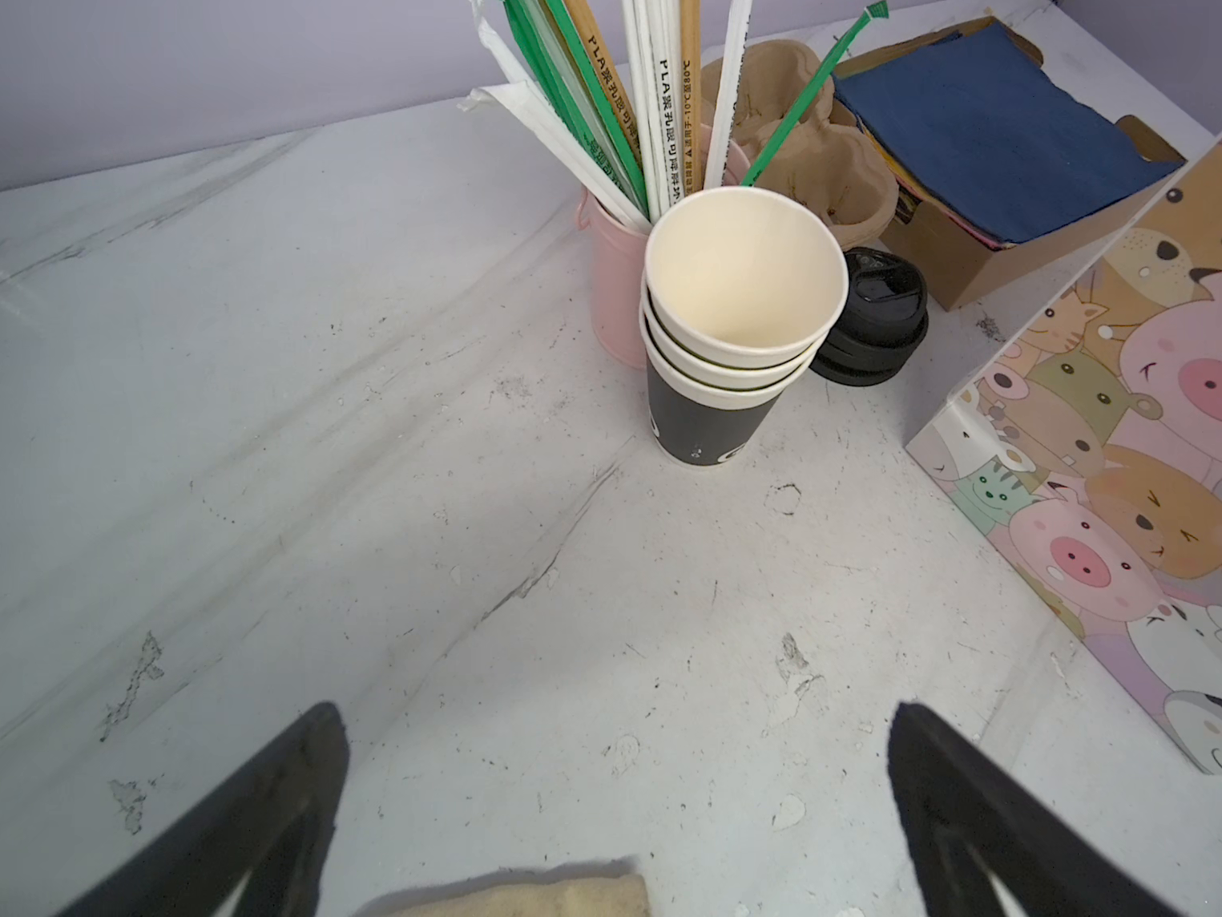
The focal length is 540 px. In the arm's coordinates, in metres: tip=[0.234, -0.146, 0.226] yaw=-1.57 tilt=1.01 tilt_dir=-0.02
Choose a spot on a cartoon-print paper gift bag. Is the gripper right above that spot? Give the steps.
Cartoon-print paper gift bag: at (1170, 454)
Spot straight below the gripper: (615, 761)
Offset right in the image ≈ 0.225 m
Offset up in the image ≈ 0.099 m
Image right, in the arm's axes = (cos(yaw), sin(yaw)) = (cos(-1.57), sin(-1.57)) = (0.001, -1.000)
Image up, in the arm's axes = (-sin(yaw), cos(yaw)) = (1.000, 0.001)
Move = offset right · image right + offset up · image up = 0.225 · (0.001, -1.000) + 0.099 · (1.000, 0.001) = (0.099, -0.225) m
New position = tip + move = (0.234, -0.146) + (0.099, -0.225) = (0.333, -0.371) m
Distance to move = √(0.099² + (-0.225)²) = 0.246 m
Lined up (within 0.02 m)? 0.246 ≥ 0.02, so no
